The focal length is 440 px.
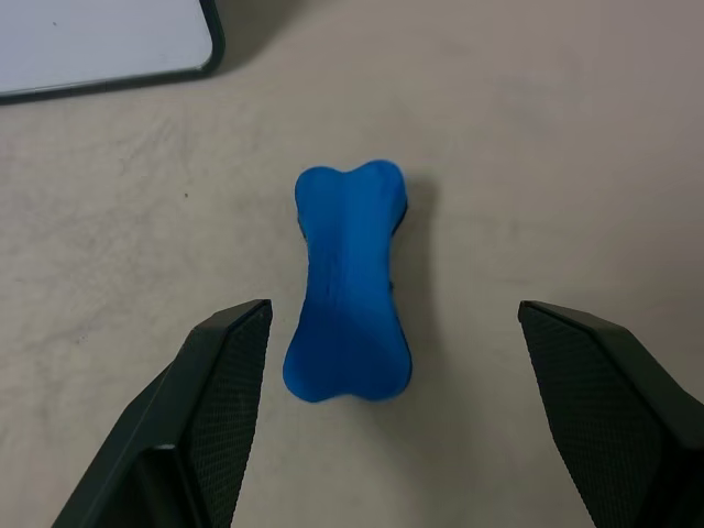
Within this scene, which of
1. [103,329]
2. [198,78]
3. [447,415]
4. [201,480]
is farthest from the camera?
[198,78]

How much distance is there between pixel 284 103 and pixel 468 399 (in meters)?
0.127

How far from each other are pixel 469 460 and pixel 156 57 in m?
0.179

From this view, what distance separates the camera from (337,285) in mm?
124

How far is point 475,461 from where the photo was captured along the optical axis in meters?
0.112

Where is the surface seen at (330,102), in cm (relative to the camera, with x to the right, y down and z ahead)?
(-0.6, -6.3, 17.0)

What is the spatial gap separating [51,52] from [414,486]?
7.80 inches

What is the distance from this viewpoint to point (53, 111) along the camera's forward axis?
6.98 inches

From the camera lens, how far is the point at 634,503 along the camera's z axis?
0.207ft

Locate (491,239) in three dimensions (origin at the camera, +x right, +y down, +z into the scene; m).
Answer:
(0.047, -0.008, 0.142)

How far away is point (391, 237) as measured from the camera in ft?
0.431

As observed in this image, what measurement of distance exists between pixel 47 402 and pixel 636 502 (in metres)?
0.158

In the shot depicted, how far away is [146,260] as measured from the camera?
0.154 m

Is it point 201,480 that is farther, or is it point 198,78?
point 198,78

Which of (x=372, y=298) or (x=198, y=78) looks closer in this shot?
(x=372, y=298)

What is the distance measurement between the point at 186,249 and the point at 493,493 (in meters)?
0.122

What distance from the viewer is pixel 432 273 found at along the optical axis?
13.9 cm

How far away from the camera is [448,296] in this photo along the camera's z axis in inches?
5.32

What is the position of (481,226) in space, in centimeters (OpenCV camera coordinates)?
(4.5, -1.3, 14.4)

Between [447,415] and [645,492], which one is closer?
[645,492]

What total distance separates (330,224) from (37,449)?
0.113 metres

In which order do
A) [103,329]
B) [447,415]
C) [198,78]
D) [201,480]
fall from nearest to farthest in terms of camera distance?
[201,480], [447,415], [103,329], [198,78]

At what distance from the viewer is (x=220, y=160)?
16.5cm
